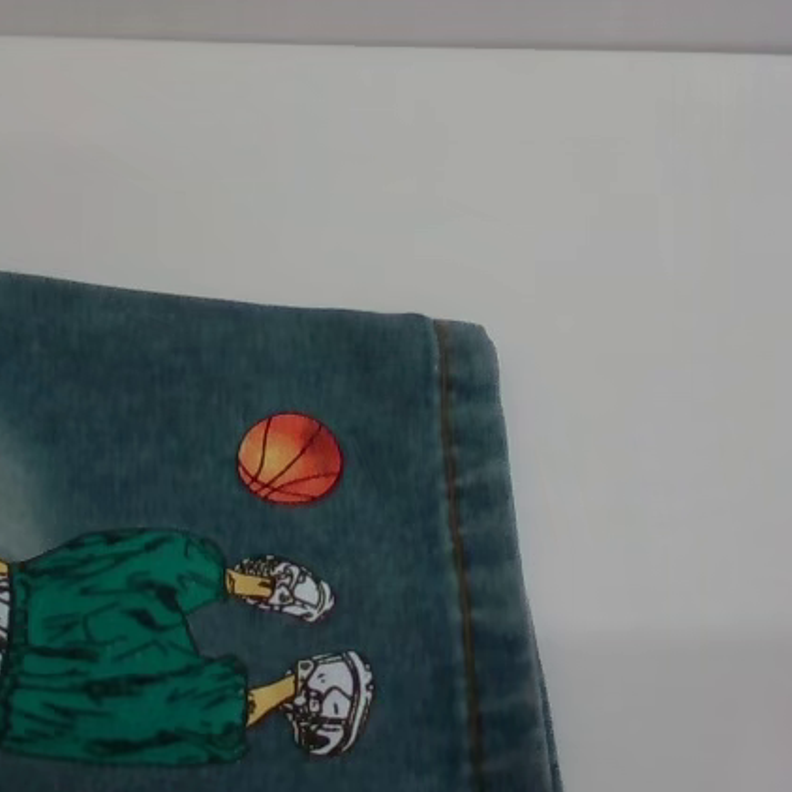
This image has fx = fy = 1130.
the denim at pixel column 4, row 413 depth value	29.5cm.
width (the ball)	2.7cm.
